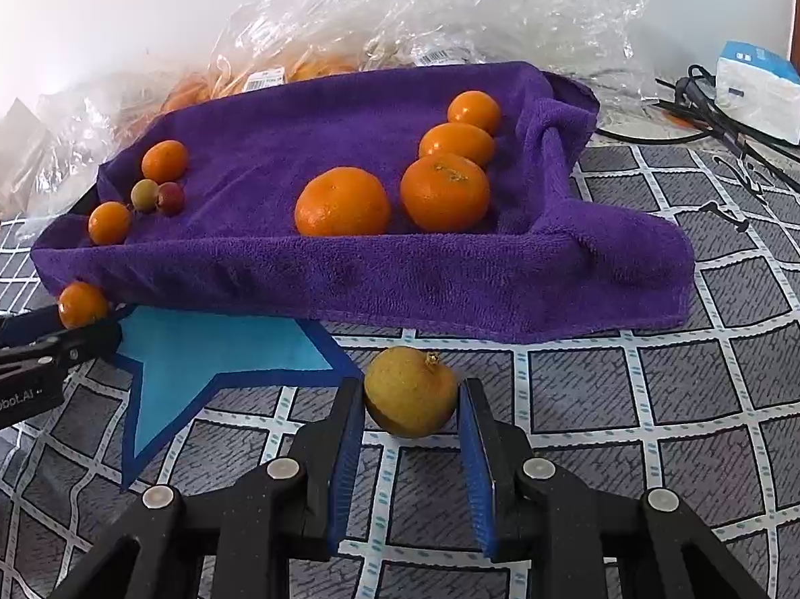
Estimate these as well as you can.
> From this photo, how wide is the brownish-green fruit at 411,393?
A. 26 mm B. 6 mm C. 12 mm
A
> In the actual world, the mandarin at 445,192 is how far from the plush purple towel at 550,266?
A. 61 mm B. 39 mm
A
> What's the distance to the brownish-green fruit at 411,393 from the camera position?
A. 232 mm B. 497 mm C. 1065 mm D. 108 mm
D
